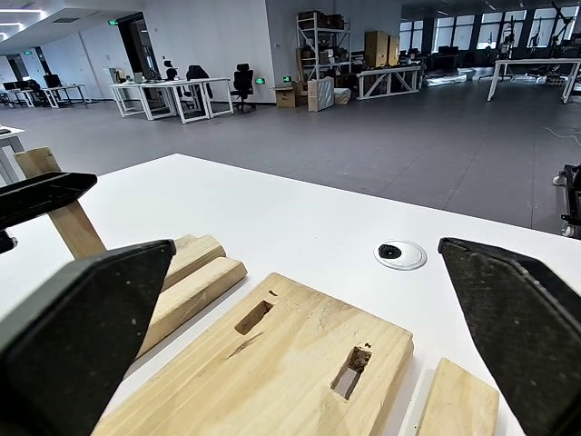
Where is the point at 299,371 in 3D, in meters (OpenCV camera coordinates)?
(-0.001, 0.088, 0.175)

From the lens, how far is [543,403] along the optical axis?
0.197ft

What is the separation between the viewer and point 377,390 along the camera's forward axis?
16.2 cm

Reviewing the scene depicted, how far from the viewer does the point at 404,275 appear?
0.955 feet

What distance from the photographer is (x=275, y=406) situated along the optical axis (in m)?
0.158

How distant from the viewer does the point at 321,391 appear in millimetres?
163

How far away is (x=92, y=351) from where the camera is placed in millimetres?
63

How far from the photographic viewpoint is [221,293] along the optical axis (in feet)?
0.914

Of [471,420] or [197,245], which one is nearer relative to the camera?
[471,420]

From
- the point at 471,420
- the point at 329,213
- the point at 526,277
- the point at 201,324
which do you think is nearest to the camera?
the point at 526,277

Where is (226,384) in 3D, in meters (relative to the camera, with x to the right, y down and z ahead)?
(-0.046, 0.095, 0.171)

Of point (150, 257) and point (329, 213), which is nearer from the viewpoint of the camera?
point (150, 257)

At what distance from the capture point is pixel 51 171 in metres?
0.248

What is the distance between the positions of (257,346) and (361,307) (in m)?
0.108

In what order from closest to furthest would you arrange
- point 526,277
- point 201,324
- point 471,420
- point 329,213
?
point 526,277 < point 471,420 < point 201,324 < point 329,213

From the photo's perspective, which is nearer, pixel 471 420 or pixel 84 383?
pixel 84 383

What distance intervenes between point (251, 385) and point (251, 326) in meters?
0.054

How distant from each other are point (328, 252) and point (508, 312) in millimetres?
270

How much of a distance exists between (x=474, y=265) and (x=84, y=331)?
9.7 cm

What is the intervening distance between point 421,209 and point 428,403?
0.298m

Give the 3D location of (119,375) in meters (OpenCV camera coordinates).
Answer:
(-0.045, 0.036, 0.068)

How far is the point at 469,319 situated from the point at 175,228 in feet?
1.355

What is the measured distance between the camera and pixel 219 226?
0.412 m
